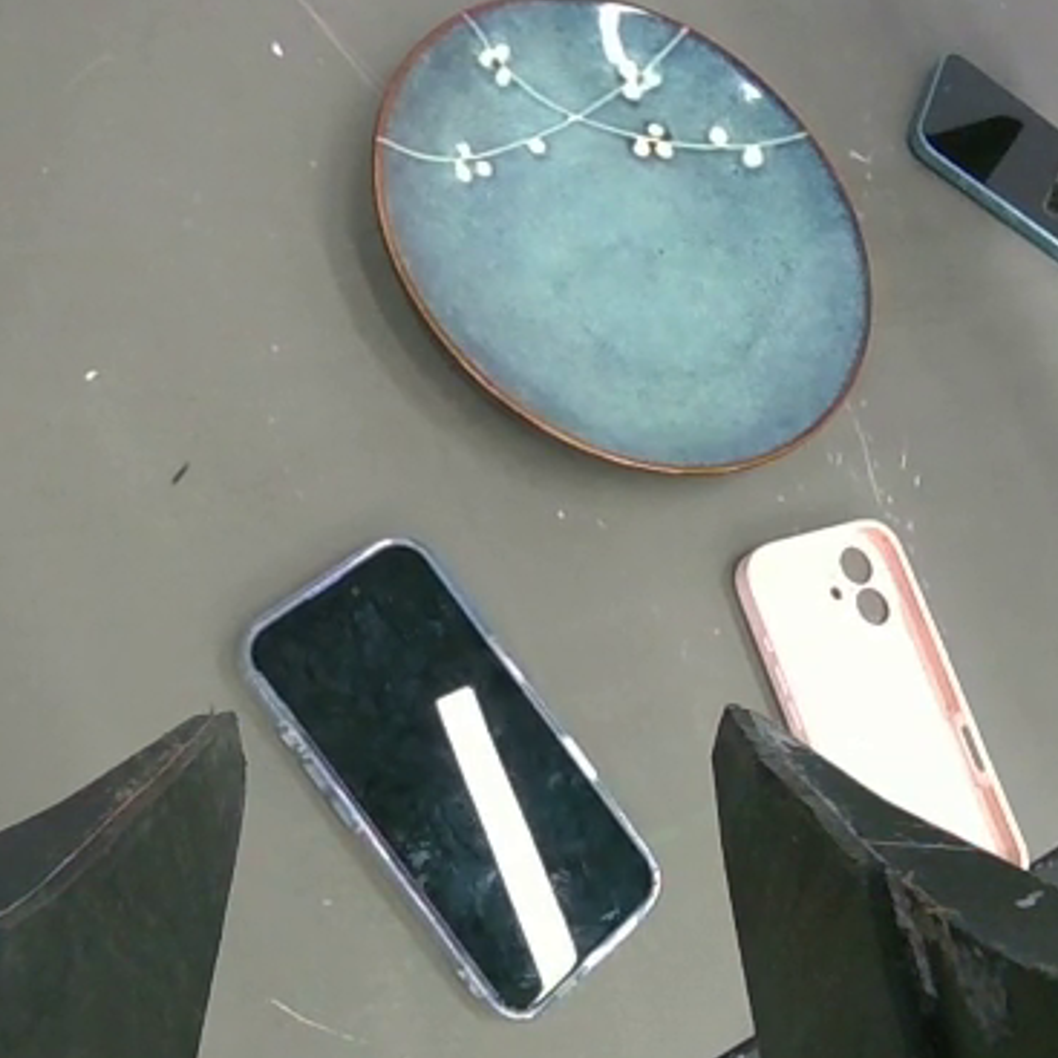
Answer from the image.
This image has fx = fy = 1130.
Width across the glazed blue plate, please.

8.2 inches.

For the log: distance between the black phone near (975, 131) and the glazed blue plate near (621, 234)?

9.2 inches.

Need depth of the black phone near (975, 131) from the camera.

21.8 inches.

